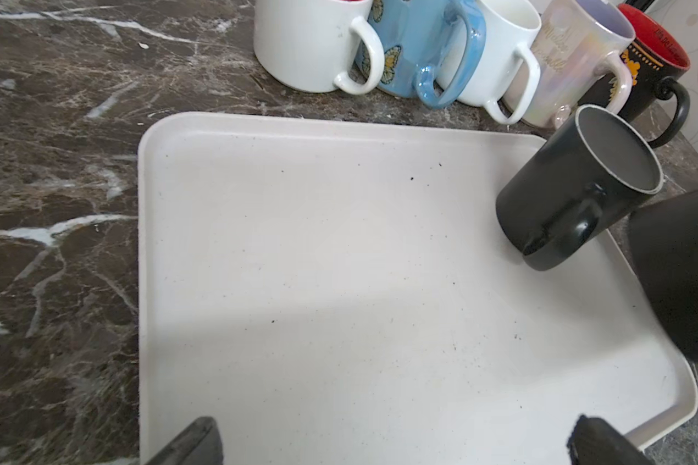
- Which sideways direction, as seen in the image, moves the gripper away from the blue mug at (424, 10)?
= left
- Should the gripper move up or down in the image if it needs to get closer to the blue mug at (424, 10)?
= up
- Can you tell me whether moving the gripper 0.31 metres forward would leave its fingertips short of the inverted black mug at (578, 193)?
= No.
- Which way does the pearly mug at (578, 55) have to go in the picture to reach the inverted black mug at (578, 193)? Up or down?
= down
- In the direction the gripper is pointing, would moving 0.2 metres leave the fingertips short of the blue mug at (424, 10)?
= Yes.
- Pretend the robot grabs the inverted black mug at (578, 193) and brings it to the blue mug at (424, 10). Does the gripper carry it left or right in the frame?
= left
